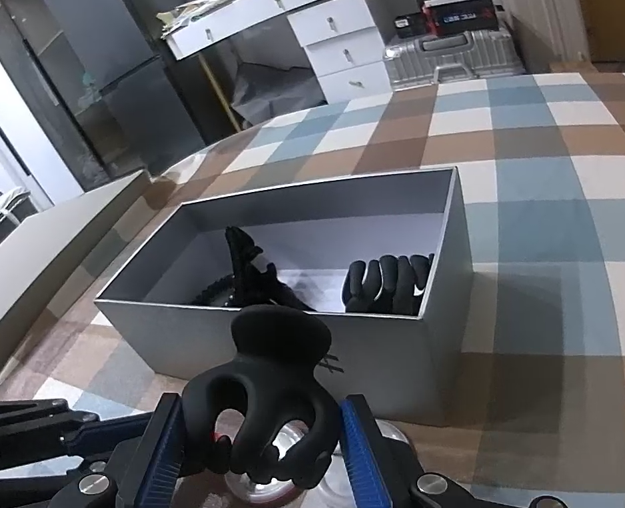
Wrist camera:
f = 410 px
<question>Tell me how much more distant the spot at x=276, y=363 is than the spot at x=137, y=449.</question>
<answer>0.041 metres</answer>
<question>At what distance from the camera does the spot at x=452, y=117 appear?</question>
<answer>0.396 metres</answer>
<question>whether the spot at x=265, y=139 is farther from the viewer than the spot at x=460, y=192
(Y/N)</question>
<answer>Y</answer>
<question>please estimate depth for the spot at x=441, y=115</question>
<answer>0.408 metres</answer>
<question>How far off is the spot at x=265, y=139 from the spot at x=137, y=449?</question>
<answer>0.506 metres</answer>
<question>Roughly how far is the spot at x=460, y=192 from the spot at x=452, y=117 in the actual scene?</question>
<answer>0.254 metres</answer>
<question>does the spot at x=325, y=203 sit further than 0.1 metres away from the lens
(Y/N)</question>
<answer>Y</answer>
